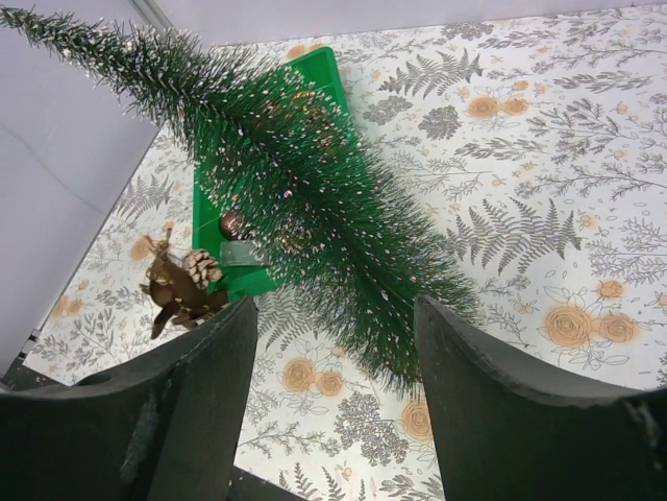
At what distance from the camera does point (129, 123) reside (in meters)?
0.82

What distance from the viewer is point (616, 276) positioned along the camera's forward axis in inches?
15.98

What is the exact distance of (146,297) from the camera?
0.61 m

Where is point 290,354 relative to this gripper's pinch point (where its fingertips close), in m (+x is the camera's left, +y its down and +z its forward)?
(0.055, 0.099, 0.338)

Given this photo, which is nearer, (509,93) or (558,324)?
(558,324)

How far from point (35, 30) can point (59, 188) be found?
656mm

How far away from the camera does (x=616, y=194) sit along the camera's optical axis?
1.451 ft

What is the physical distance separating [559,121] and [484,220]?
6.56 inches

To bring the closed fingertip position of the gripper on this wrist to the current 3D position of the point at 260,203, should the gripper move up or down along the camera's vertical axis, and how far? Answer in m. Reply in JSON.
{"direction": "up", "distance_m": 0.047}

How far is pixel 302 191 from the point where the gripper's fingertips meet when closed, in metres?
0.09

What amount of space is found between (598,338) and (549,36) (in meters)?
0.44

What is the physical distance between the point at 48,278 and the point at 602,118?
2.961ft

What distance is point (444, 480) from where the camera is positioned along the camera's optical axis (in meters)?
0.11

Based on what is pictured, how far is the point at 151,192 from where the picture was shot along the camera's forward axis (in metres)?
0.72

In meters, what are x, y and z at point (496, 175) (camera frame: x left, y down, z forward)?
(-0.197, -0.098, 0.504)

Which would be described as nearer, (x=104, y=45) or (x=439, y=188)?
(x=104, y=45)

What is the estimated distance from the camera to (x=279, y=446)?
1.452 ft

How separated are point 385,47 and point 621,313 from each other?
1.766 feet

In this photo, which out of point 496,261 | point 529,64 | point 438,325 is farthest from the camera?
point 529,64

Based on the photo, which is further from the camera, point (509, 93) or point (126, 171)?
point (126, 171)

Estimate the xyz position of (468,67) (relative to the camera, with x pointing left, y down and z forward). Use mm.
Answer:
(-194, -277, 600)

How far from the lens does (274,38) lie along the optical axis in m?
0.80

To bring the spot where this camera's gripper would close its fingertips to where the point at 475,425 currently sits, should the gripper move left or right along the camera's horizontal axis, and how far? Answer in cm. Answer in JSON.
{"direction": "right", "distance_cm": 3.0}

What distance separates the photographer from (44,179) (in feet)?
2.30

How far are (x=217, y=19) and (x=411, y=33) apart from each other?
1.298ft

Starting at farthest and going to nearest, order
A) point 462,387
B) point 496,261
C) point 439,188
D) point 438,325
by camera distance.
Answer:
1. point 439,188
2. point 496,261
3. point 438,325
4. point 462,387

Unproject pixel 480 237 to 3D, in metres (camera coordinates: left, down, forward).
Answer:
(-0.167, -0.020, 0.474)
